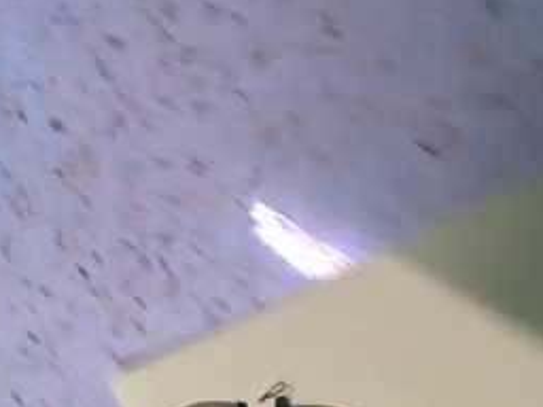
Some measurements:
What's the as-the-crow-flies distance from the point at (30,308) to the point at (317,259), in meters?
0.065 m
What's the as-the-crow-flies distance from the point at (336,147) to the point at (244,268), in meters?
0.026 m
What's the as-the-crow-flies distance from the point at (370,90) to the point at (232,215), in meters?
0.031 m
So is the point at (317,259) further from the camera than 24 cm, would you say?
nope
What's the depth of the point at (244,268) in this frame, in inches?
5.2 in
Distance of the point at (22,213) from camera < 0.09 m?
nope
